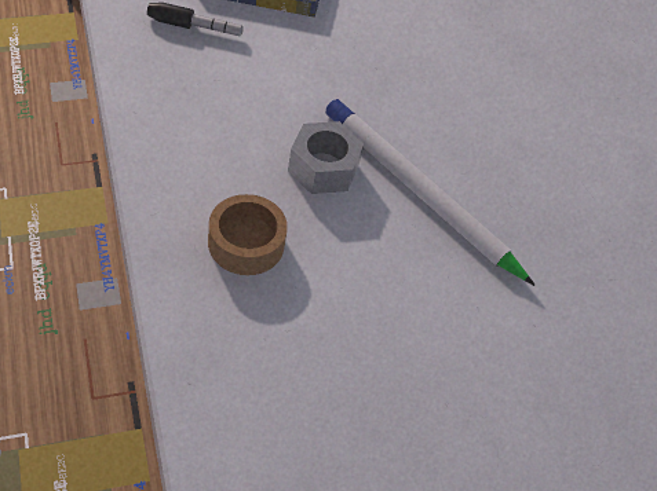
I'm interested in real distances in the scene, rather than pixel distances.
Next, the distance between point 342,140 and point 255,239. 71 millimetres
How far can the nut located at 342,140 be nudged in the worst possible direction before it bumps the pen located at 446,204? 8 millimetres
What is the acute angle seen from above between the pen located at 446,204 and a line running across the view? 48°
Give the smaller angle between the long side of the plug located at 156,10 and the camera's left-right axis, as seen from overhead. 12°
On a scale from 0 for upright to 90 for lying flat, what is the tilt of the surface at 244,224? 90°
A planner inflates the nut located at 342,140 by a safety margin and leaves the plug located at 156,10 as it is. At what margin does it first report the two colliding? 83 millimetres
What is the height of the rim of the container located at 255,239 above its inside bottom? 11 millimetres
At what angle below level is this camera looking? 53°
